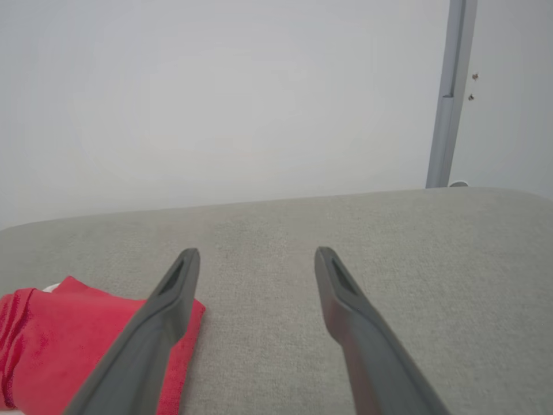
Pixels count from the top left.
How much distance separates the camera from the garment at pixel (50, 339)? In cm, please. Answer in JSON. -> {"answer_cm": 22.7}
Let me know the depth of the grey post at pixel (451, 98). In cm, please. Answer in JSON. -> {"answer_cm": 61.4}
Estimate the camera's range to the pale wall at pixel (170, 104). In cm, please. Answer in JSON. -> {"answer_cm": 57.9}
The pale wall at pixel (170, 104) and pixel (88, 220): distance? In cm, please. Answer in JSON. -> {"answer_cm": 28.5}
